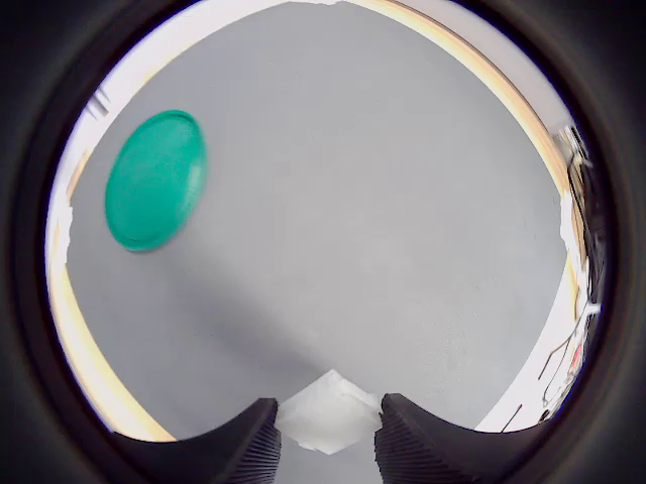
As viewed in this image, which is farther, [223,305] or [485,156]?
[485,156]

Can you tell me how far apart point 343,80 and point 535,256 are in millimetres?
181

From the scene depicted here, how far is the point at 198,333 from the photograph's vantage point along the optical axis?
124 mm

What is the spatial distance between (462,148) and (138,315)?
21.7 cm

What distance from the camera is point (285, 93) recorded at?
13.5cm

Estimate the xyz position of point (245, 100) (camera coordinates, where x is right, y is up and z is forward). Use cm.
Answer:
(-4.5, 8.5, 13.2)

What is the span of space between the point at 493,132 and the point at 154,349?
0.869 feet

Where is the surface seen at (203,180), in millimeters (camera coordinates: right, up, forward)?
(-61, 35, 127)

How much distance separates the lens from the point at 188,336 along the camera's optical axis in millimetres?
123

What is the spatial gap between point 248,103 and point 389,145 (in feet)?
0.266

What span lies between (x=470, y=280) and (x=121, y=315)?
0.209m

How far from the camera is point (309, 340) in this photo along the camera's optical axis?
0.130 metres

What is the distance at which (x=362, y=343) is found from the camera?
0.433 ft

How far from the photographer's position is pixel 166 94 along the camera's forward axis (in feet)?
0.418

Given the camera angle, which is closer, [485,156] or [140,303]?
[140,303]

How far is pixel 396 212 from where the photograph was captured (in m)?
0.137

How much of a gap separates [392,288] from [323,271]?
0.112 feet

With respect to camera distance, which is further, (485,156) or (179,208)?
(485,156)

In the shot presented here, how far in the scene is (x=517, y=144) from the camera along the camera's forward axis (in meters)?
0.154

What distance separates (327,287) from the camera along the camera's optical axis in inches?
5.19

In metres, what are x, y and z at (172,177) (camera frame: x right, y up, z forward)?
(-0.081, 0.038, 0.123)
